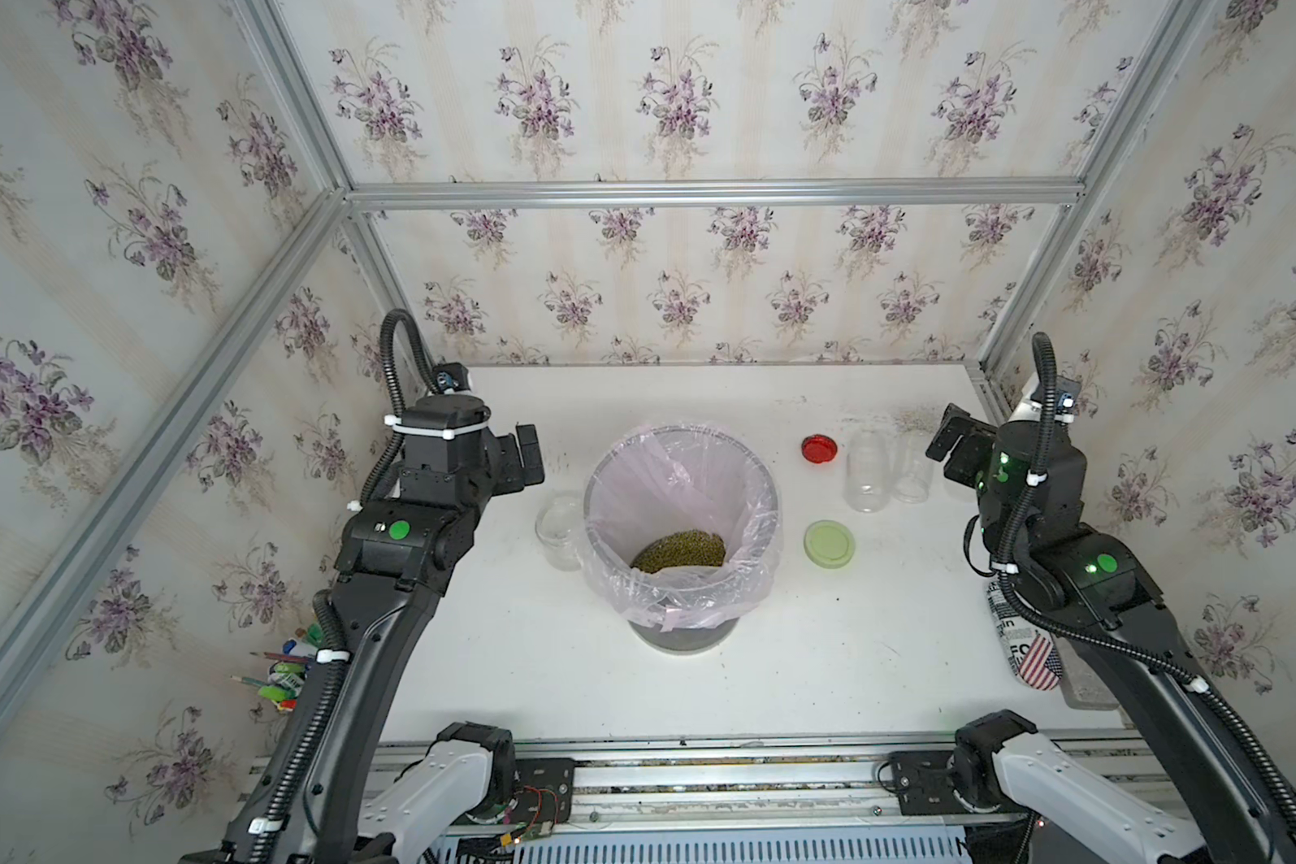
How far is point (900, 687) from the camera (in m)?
0.834
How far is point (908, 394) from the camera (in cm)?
121.5
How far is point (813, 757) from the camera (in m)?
0.780
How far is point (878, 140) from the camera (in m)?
0.944
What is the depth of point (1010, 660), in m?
0.845
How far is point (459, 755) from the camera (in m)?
0.613
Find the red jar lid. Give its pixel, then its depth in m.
(816, 449), 1.094 m
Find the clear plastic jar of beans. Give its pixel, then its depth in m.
(870, 449), 1.075 m
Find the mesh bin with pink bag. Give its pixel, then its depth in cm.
(680, 531), 95.4 cm
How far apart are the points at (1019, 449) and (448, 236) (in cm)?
95.2
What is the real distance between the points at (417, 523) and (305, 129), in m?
0.725
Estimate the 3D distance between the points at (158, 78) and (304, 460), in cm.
49.6
